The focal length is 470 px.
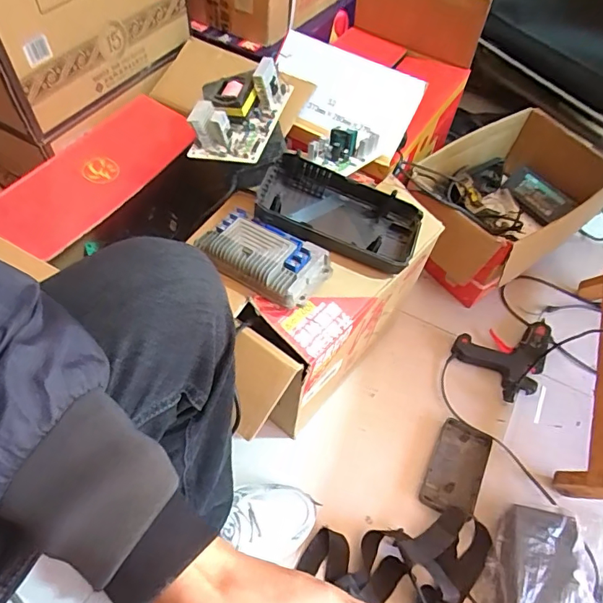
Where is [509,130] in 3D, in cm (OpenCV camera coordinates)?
(45.9, -37.5, 103.8)

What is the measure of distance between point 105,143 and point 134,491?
70.5 cm

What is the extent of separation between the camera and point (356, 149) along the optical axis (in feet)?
2.508

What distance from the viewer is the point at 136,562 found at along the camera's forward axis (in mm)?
236

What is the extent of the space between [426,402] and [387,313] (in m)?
0.191

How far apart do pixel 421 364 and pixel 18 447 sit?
749 millimetres

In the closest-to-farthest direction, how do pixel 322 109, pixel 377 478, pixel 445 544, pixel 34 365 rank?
1. pixel 34 365
2. pixel 445 544
3. pixel 377 478
4. pixel 322 109

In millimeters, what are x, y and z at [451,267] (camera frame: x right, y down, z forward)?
(273, -63, 860)

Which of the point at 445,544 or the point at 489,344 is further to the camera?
the point at 489,344

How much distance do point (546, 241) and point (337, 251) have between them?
0.495 metres

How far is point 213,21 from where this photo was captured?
916mm

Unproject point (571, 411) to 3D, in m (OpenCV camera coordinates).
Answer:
(0.485, 0.198, 0.849)

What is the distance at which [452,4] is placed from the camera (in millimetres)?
908

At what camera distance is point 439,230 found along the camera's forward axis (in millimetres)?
697

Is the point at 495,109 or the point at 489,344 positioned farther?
the point at 495,109

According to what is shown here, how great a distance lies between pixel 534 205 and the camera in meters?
1.041

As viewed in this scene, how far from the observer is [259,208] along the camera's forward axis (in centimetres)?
61.9

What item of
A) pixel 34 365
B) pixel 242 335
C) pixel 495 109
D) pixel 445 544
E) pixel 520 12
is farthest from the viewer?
pixel 495 109

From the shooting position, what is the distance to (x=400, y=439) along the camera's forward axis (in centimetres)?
80.3

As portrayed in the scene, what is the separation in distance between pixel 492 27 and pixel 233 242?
0.844m

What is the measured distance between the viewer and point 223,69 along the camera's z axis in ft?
2.877

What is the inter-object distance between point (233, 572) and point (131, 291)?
0.189m

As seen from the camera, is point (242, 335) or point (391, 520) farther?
point (391, 520)
